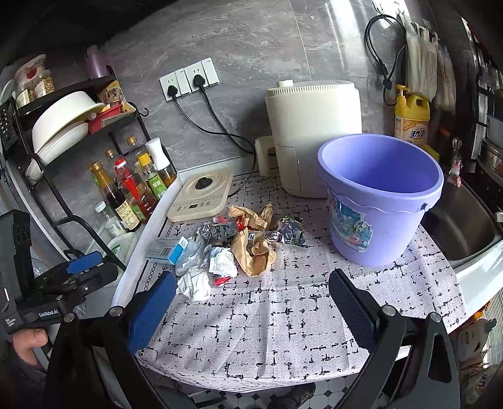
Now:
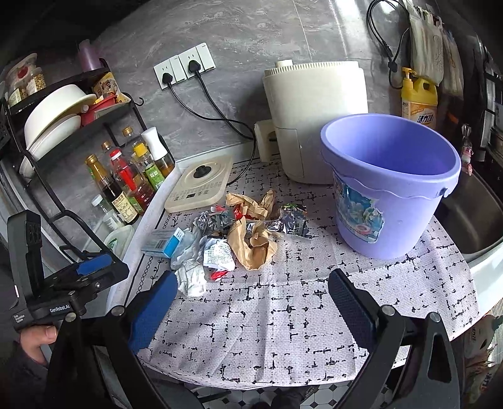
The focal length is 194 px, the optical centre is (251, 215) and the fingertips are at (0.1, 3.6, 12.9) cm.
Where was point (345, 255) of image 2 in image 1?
[338, 263]
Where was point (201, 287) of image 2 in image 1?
[205, 292]
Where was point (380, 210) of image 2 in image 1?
[368, 223]
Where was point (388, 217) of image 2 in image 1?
[376, 229]
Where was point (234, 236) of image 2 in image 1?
[237, 245]
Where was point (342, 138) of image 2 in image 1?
[337, 158]
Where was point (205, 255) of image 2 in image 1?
[211, 262]
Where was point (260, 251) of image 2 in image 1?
[260, 259]
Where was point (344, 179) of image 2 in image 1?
[337, 196]
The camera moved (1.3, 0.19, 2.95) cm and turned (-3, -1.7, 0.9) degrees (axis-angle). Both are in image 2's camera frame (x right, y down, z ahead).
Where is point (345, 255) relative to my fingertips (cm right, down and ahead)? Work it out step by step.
Match in image 1: (338, 263)
Lens distortion: too large to triangulate
Depth by eye ≈ 26.6 cm
Right of the camera ≈ 14.4 cm
Down from the camera ≈ 6.1 cm
Offset = (right, down, depth) − fingertips = (14.4, 6.1, 26.6) − (0.1, 3.6, 12.9) = (14.3, 2.5, 13.7) cm
Between the fingers? no
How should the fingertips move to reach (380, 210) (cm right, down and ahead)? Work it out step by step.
Match in image 1: (368, 223)
Lens distortion: too large to triangulate
Depth by eye ≈ 17.2 cm
Right of the camera ≈ 13.7 cm
Down from the camera ≈ -0.5 cm
Offset = (right, down, depth) − fingertips = (13.7, -0.5, 17.2) − (0.1, 3.6, 12.9) = (13.6, -4.1, 4.3) cm
Between the fingers? no
